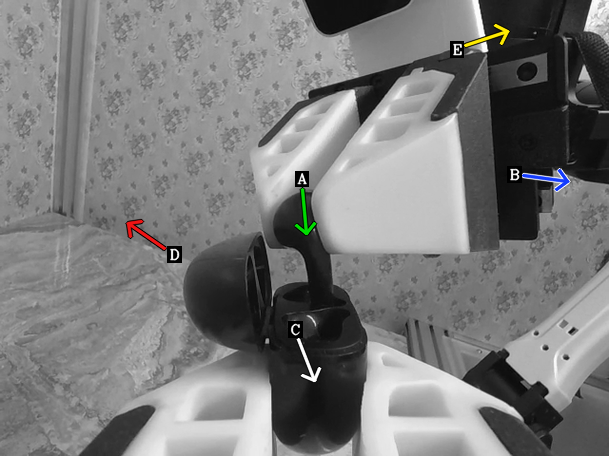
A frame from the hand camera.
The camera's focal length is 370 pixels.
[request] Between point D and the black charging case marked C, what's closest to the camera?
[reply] The black charging case marked C, I think.
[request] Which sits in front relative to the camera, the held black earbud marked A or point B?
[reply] It looks like the held black earbud marked A is nearer.
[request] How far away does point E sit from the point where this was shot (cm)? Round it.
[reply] The depth is 17 cm.
